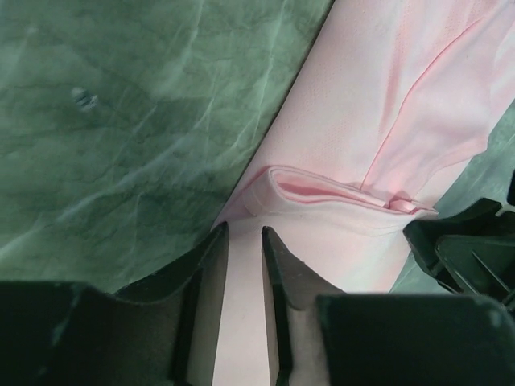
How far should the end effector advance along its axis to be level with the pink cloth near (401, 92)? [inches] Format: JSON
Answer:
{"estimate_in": 3}
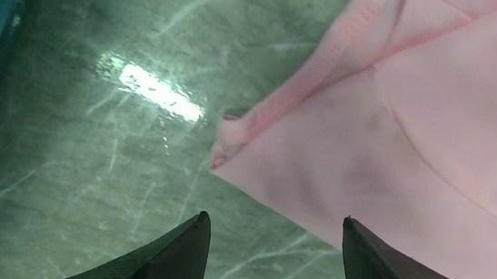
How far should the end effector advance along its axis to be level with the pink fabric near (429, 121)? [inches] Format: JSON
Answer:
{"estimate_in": 3}
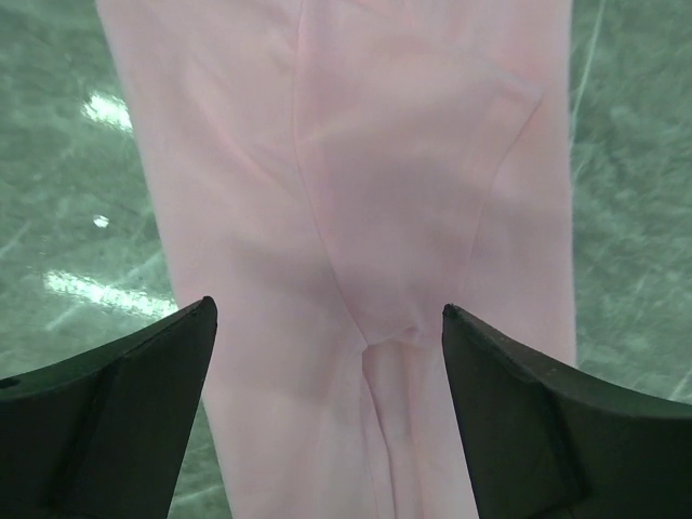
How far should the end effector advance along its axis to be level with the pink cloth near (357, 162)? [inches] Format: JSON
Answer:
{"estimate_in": 4}
